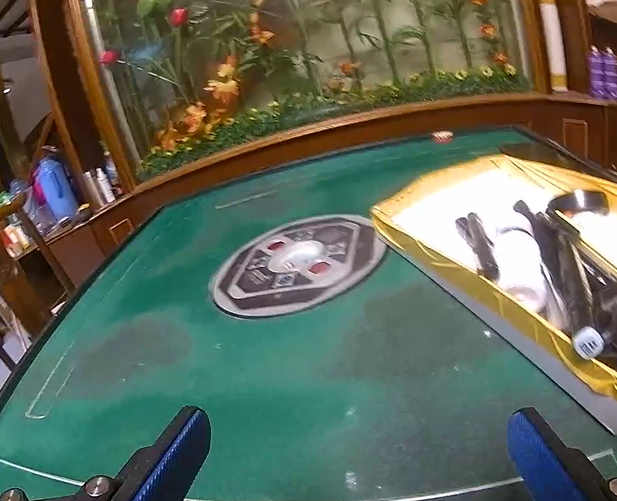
Question: quick q: the spot at pixel (382, 65) farther from cam than the round control panel seen at (298, 264)? (Y/N)
Answer: Y.

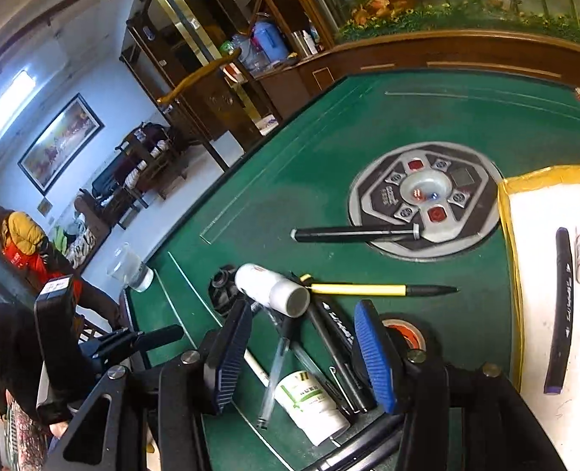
Question: quick q: the spot at pixel (144, 120) farther from cam than the yellow-rimmed tray seen at (507, 222)? (Y/N)
Answer: Y.

